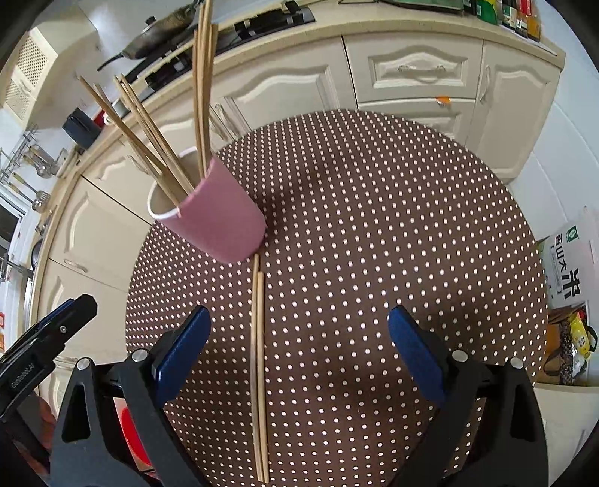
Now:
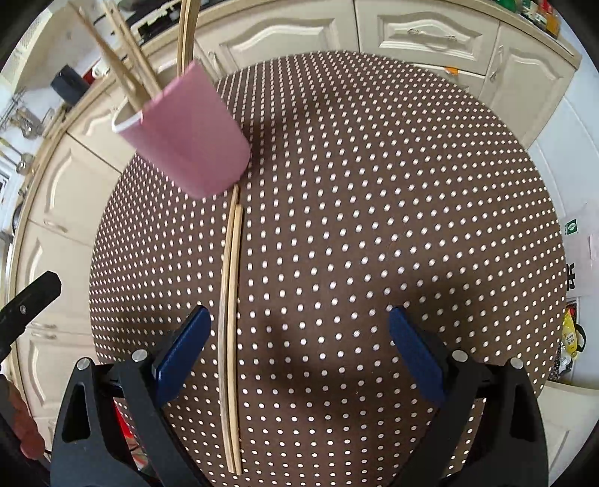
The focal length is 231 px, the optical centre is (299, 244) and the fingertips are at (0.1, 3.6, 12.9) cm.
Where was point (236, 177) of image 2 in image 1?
[255, 246]
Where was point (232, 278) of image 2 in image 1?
[259, 329]
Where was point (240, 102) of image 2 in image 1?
[252, 170]
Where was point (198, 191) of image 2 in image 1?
[225, 260]
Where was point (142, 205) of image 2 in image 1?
[173, 264]
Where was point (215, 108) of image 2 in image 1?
[234, 195]
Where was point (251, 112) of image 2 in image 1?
[262, 183]
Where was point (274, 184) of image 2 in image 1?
[287, 252]
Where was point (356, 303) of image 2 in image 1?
[366, 328]
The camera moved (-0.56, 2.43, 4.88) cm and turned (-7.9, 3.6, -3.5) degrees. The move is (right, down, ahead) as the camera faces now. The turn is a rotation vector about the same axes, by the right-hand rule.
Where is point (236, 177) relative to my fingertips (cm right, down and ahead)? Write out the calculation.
Match in image 1: (255, 246)
Lens distortion: too large to triangulate
Depth ≈ 19.1 cm
Right of the camera ≈ -5.5 cm
Down from the camera ≈ -5.9 cm
Offset = (right, down, depth) - fingertips = (-5.5, -5.9, 19.1) - (0.1, 3.6, 12.9) = (-5.6, -9.5, 6.2) cm
If I closed now, would that point be between the fingertips? no
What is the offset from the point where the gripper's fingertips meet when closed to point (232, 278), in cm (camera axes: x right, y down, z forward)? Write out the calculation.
Match in image 1: (259, 329)
Lens distortion: too large to triangulate
Depth ≈ 16.2 cm
Right of the camera = (x - centre x) * depth / focal length = (232 - 299) * 16.2 / 231 = -4.7 cm
Down from the camera = (y - centre y) * depth / focal length = (278 - 244) * 16.2 / 231 = 2.4 cm
Offset = (right, down, depth) - fingertips = (-4.7, 2.4, 16.2) - (0.1, 3.6, 12.9) = (-4.8, -1.2, 3.3) cm
If I closed now, would that point be between the fingertips? no
